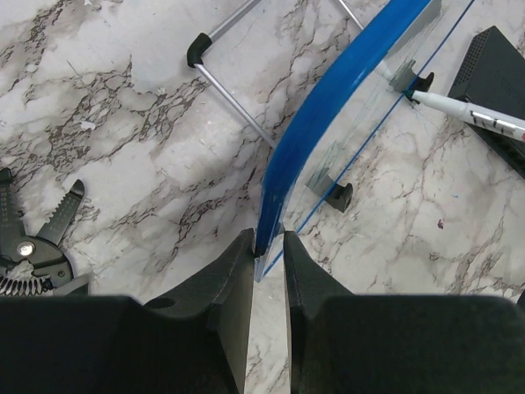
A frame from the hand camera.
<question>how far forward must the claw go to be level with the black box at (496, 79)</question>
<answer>23.9 cm.</answer>
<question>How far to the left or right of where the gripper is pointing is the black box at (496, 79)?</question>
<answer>Right 22.8 cm.</answer>
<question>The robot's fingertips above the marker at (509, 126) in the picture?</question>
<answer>No.</answer>
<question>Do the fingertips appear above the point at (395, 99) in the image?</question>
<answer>No.</answer>
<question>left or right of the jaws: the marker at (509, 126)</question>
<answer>Right.</answer>
